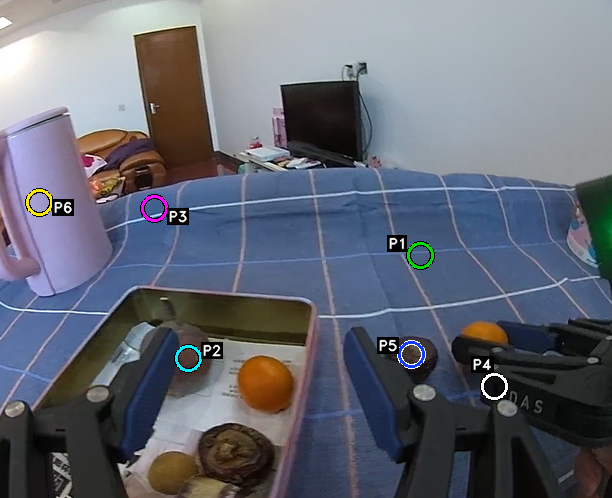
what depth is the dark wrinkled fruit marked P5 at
Along the camera's viewing axis, the dark wrinkled fruit marked P5 is 18.4 centimeters out.
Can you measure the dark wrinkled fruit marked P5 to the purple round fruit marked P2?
In the real scene, the dark wrinkled fruit marked P5 and the purple round fruit marked P2 are separated by 14.1 centimeters, point to point.
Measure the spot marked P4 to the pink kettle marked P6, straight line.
The estimated distance from the pink kettle marked P6 to the spot marked P4 is 41.1 centimeters.
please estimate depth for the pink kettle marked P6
The range from the camera to the pink kettle marked P6 is 23.5 centimeters.
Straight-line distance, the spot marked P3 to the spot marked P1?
Straight-line distance, the spot marked P3 to the spot marked P1: 34.5 centimeters.
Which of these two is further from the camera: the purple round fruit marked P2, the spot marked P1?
Between the purple round fruit marked P2 and the spot marked P1, the one lying at greater depth is the spot marked P1.
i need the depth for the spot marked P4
The distance between the lens and the spot marked P4 is 11.2 centimeters.
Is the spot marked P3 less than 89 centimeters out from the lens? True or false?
True.
